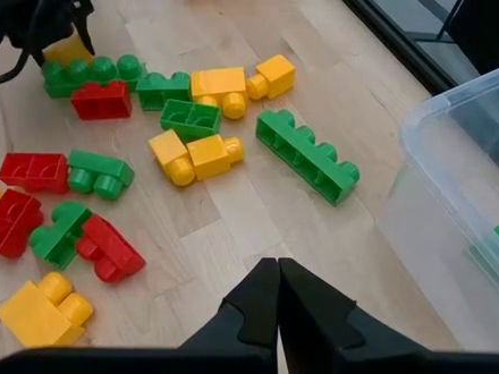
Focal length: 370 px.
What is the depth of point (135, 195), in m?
0.403
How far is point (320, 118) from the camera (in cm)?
43.9
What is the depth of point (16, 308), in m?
0.323
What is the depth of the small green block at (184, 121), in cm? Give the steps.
Real span ≈ 6.5 cm
Edges: (162, 118), (217, 127)
Apparent span = √((217 - 162)² + (127 - 118)²) = 56 px
Depth = focal length × real span / apparent span = 370 × 6.5 / 56 = 42.9 cm
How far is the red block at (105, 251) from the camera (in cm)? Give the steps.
Real span ≈ 6.6 cm
Edges: (82, 227), (128, 275)
Apparent span = √((128 - 82)² + (275 - 227)²) = 66 px
Depth = focal length × real span / apparent span = 370 × 6.6 / 66 = 37.0 cm
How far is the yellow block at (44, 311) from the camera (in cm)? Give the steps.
Real span ≈ 6.9 cm
Edges: (21, 287), (73, 341)
Apparent span = √((73 - 21)² + (341 - 287)²) = 75 px
Depth = focal length × real span / apparent span = 370 × 6.9 / 75 = 34.0 cm
